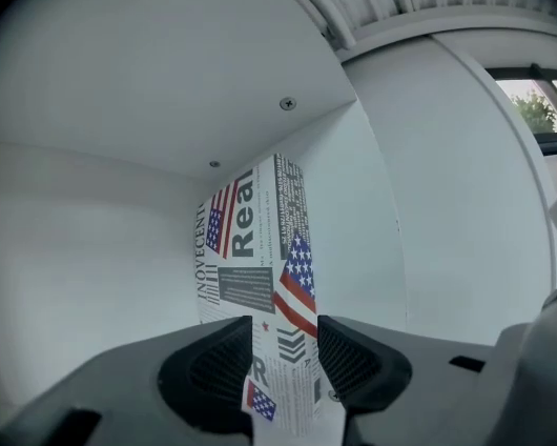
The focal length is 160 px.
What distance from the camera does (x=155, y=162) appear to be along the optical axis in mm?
173

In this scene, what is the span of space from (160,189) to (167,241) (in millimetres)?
70

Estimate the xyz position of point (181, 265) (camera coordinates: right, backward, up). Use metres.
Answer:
(-0.131, -0.191, -0.055)

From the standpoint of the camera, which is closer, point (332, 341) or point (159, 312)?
point (332, 341)

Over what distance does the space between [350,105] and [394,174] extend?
318mm

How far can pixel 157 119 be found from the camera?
11.7cm

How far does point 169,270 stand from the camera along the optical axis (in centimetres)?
17.7

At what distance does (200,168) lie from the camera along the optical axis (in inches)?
8.12

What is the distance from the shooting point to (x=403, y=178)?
325 mm

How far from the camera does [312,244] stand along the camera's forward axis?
0.398 ft

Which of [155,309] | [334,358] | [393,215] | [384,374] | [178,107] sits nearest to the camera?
[384,374]

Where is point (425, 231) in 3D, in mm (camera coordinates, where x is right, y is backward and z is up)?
(332, -280, -12)

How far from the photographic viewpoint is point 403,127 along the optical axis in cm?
33.4

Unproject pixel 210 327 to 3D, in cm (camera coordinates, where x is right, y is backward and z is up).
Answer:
(-3.4, -6.6, -5.1)

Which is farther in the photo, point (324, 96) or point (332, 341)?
point (324, 96)

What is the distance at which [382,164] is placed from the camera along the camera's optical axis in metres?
0.098

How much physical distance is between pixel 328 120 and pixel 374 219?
9.6 cm

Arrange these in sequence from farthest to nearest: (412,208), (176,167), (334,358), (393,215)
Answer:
(412,208) > (176,167) > (393,215) > (334,358)

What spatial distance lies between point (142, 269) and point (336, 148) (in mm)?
241

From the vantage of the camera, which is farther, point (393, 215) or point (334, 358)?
point (393, 215)

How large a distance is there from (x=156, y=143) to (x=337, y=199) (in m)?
0.196

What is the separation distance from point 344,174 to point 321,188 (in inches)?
0.83

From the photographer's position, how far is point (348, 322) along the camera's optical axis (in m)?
0.076
